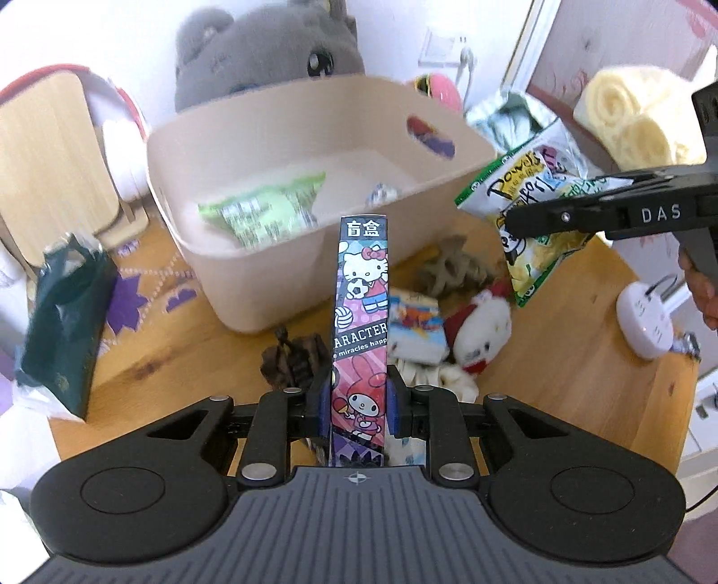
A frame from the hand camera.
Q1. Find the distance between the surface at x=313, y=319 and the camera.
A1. approx. 29.3 cm

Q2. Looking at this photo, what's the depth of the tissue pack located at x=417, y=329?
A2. approx. 25.6 cm

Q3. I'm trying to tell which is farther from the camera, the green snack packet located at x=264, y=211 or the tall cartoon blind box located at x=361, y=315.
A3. the green snack packet

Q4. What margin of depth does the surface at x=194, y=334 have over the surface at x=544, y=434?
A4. approx. 18.9 cm

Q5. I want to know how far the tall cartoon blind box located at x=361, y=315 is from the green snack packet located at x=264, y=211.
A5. approx. 17.1 cm

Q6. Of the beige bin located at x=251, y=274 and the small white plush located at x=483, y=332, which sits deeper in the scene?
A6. the small white plush

